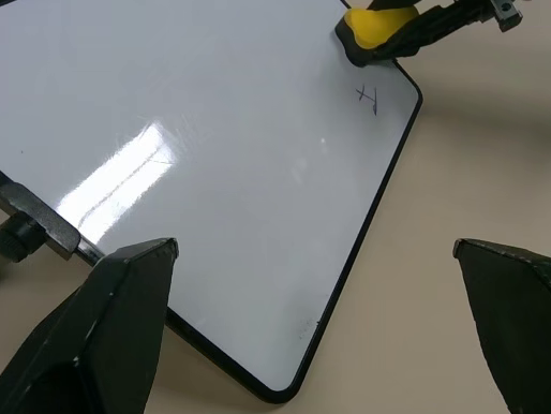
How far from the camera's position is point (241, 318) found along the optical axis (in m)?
0.181

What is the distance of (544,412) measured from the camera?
2.70 inches

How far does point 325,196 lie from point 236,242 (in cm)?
6.7

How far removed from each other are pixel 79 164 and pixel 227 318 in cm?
8.5

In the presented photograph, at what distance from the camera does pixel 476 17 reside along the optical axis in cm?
28.0

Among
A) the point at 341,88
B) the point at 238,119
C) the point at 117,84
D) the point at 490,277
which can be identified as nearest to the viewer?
the point at 490,277

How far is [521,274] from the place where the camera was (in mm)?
76

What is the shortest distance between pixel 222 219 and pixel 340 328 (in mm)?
79

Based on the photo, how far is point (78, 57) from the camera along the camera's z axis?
179 mm

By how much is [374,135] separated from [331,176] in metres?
0.059

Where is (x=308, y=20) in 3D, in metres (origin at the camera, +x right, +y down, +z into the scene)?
(0.022, -0.126, 0.286)

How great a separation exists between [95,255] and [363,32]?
234 millimetres

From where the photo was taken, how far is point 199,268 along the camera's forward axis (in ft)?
0.585

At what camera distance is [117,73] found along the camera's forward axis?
0.187 m

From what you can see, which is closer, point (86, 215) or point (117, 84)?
point (86, 215)

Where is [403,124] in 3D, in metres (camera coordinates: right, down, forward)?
(0.094, -0.060, 0.309)

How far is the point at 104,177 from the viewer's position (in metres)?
0.168

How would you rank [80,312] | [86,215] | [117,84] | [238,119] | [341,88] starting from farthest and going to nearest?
[341,88] → [238,119] → [117,84] → [86,215] → [80,312]

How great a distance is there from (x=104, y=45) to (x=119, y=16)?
2.0 cm

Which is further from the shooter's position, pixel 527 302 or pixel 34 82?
pixel 34 82

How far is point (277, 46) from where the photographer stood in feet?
0.849

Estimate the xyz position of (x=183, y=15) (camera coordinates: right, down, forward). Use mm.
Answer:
(-48, -100, 222)

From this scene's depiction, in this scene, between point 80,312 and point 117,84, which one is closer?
point 80,312
